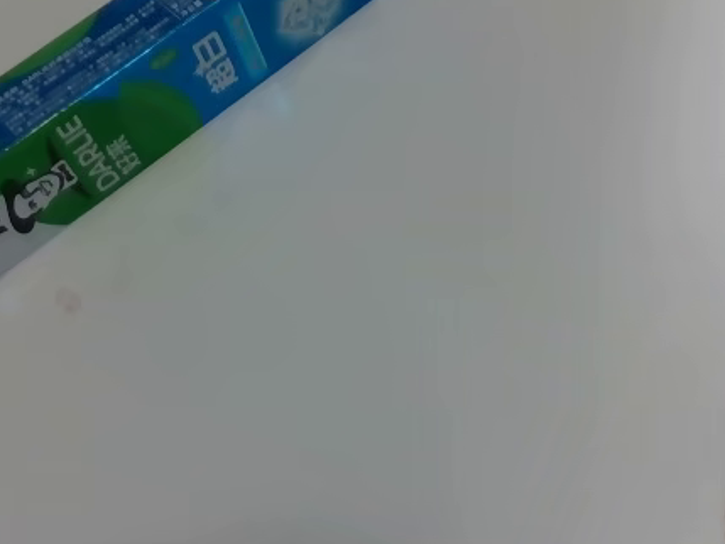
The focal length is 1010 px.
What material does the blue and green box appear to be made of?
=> The box appears to be made of thin cardboard.
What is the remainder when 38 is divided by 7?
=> The remainder is 3.
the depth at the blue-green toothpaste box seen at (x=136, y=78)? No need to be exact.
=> 474 millimetres
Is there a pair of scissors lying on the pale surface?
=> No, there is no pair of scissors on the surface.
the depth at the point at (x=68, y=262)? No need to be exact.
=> 478 millimetres
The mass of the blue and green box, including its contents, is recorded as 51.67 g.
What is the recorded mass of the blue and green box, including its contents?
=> The recorded mass of the box, including its contents, is 51.67 g.
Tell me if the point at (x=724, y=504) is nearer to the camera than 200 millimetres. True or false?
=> false
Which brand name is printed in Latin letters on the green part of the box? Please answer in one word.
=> Darlie
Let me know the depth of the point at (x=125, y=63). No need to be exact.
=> 467 millimetres
